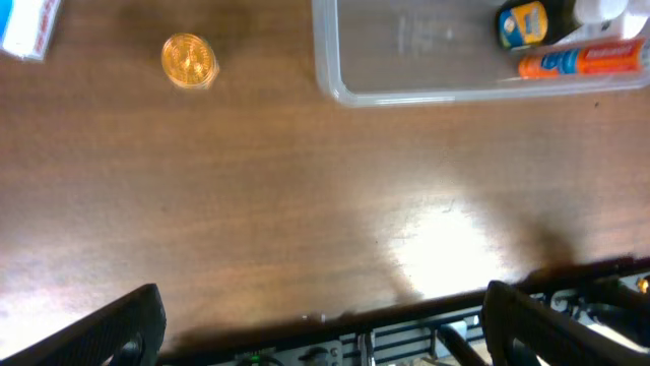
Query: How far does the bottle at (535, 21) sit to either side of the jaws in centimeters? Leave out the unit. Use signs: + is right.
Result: +20.2
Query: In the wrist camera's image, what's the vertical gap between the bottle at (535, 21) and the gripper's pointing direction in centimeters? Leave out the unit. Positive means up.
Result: +7.4
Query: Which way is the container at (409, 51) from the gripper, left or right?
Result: right
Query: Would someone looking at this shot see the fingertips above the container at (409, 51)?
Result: no
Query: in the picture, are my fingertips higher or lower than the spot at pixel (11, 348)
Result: higher
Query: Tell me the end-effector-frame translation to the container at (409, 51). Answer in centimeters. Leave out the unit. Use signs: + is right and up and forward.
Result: (+8.9, +4.5, +30.9)
